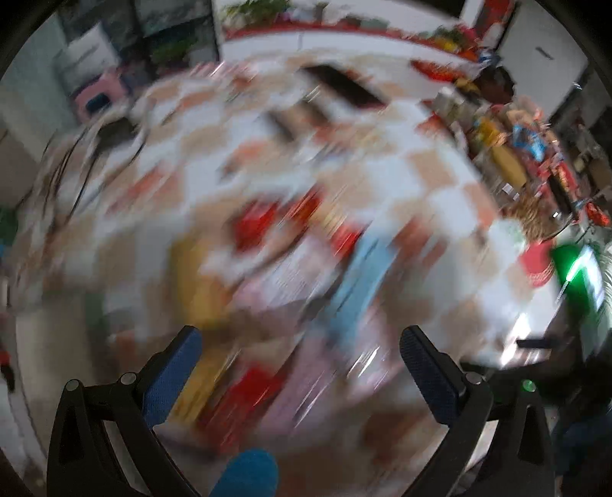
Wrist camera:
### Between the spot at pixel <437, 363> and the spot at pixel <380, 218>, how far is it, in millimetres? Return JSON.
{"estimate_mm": 177}

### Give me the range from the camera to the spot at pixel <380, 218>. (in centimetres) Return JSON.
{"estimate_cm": 22.5}

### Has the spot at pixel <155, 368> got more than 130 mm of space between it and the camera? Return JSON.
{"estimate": false}

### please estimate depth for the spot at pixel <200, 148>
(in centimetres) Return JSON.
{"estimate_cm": 24.8}

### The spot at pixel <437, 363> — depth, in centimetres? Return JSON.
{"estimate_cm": 7.0}

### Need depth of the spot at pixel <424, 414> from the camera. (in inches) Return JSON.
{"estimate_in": 6.6}

